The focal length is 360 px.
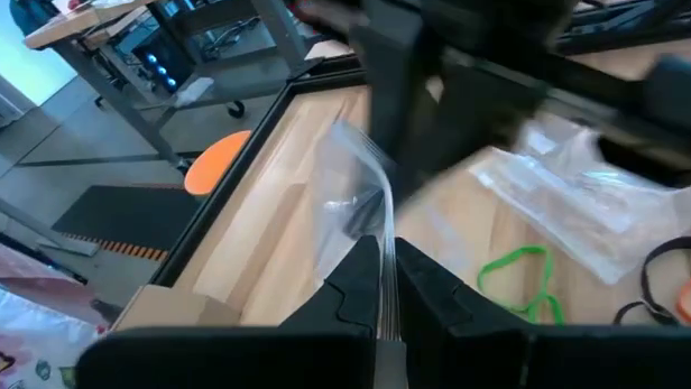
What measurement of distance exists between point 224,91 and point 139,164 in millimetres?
1187

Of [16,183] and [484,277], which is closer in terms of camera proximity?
[484,277]

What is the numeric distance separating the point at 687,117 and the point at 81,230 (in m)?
2.990

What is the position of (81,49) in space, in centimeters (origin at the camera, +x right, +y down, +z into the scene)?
(-129.2, -70.8, 178.2)

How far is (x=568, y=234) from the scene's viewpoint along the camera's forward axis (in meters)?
0.301

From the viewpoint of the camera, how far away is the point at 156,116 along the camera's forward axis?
2259 mm

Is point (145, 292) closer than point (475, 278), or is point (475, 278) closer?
point (475, 278)

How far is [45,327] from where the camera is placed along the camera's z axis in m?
0.969

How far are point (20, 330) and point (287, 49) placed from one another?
1095 millimetres

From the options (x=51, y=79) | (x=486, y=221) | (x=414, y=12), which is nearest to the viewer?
(x=414, y=12)

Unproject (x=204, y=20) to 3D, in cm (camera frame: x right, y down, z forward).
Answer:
(-80.0, -98.9, 206.7)

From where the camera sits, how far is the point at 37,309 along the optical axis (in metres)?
0.952

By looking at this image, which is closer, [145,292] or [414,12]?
[414,12]

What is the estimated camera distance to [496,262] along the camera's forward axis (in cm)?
31.1

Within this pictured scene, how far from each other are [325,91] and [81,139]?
402.5 cm

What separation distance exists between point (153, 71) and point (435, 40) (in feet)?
12.277

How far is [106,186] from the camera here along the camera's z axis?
8.956 feet

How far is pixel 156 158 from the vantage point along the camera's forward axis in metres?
2.706

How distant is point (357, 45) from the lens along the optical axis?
0.459 feet

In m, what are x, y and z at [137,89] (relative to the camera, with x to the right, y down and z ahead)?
(-1.939, -0.984, 3.397)

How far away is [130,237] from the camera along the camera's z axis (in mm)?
2140

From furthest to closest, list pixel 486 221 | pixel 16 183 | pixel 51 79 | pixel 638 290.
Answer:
pixel 51 79 > pixel 16 183 > pixel 486 221 > pixel 638 290

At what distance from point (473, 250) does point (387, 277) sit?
0.849 ft
